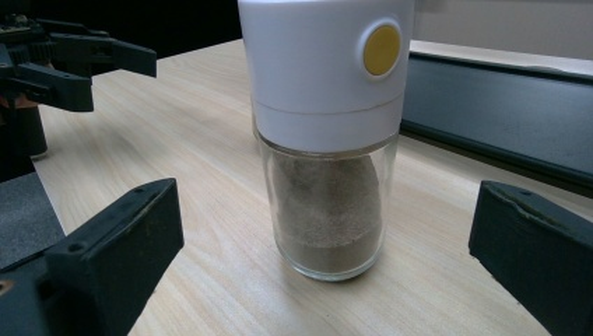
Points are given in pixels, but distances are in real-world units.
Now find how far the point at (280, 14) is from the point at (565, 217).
8.5 centimetres
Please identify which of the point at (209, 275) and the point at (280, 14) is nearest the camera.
the point at (280, 14)
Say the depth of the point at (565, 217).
6.4 centimetres
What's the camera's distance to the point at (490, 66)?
34.7 centimetres
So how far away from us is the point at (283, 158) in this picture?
11.5 centimetres
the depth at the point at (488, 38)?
133.1 centimetres
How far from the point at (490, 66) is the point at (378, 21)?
33.7 centimetres
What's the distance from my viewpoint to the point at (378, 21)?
8.6 centimetres
